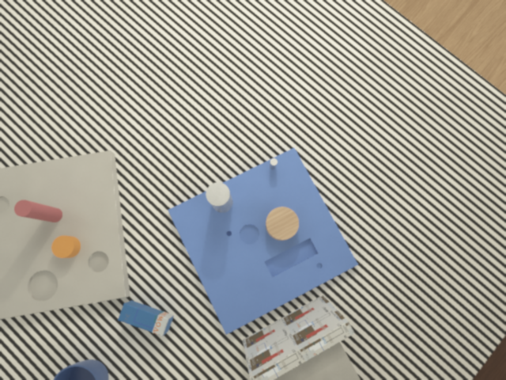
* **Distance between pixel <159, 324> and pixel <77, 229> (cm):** 15
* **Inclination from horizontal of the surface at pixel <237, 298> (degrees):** 0
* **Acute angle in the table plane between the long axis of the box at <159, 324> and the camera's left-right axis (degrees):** 18
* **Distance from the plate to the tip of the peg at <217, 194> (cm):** 6
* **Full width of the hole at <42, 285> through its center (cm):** 3
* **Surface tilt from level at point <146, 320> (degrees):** 0
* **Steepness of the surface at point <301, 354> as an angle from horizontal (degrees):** 12
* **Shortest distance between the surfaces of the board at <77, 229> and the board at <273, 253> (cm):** 6
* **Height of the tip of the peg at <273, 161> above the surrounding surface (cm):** 2
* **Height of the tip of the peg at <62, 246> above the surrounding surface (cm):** 2
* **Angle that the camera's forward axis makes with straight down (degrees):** 10
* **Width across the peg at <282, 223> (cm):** 4
